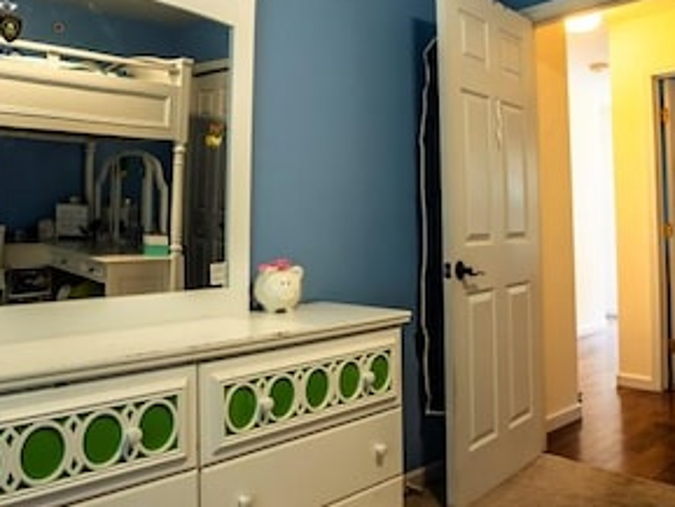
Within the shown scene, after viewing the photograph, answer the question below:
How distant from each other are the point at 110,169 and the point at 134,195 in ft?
0.35

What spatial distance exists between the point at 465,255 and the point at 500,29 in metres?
1.07

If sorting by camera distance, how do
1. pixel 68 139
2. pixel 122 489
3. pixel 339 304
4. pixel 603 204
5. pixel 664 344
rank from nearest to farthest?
pixel 122 489
pixel 68 139
pixel 339 304
pixel 664 344
pixel 603 204

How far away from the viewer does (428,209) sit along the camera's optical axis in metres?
2.78

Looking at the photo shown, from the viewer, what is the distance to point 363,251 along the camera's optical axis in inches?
101

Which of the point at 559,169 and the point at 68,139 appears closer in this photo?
the point at 68,139

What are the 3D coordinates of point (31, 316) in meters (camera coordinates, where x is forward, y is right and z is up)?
(1.63, -0.82, -0.17)

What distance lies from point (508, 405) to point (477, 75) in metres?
1.43

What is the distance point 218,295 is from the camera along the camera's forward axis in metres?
2.03

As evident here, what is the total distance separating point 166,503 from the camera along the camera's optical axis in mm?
1450

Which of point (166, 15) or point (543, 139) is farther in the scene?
point (543, 139)

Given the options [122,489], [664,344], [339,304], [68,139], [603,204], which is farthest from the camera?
[603,204]

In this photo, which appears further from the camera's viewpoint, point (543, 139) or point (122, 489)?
point (543, 139)

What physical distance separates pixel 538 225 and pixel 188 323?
1.83m

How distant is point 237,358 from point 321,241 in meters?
0.90

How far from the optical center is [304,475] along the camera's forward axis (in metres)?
1.73

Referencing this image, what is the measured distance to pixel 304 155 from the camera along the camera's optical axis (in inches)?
91.8

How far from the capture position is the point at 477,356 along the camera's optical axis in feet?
8.38

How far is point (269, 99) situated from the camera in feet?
7.24

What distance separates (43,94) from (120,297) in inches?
24.2

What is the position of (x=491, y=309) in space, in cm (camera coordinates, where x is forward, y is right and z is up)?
(264, 65, -23)

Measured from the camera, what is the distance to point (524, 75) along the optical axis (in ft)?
9.50

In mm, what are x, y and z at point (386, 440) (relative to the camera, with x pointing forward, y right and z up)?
(1971, 151, -581)
